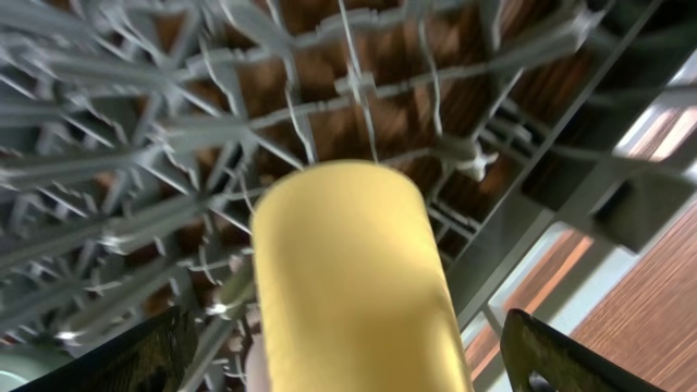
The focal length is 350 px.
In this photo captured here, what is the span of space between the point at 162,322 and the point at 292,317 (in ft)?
0.12

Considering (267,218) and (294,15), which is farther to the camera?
(294,15)

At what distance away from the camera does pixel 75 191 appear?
0.742 ft

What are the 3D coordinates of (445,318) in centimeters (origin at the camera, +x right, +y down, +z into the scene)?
(3.0, 3.7, 10.5)

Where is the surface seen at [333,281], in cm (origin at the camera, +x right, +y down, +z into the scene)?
(-0.3, 2.6, 10.4)

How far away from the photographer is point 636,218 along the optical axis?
0.12 meters

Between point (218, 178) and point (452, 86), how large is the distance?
14.8 cm

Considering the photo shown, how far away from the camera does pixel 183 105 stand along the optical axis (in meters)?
0.21

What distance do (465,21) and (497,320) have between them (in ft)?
0.52

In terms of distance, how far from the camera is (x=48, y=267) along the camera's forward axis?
0.24m

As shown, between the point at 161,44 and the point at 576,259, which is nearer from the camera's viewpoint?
the point at 576,259

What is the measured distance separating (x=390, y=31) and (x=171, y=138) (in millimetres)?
133

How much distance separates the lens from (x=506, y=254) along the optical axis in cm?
16.9

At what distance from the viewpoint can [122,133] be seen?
0.696 feet

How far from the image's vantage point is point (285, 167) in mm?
215

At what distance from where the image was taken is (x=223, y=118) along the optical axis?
0.18 metres

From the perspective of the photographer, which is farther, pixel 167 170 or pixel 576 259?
pixel 167 170

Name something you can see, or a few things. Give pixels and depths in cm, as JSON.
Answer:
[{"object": "yellow cup", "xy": [349, 261], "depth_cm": 10.7}]
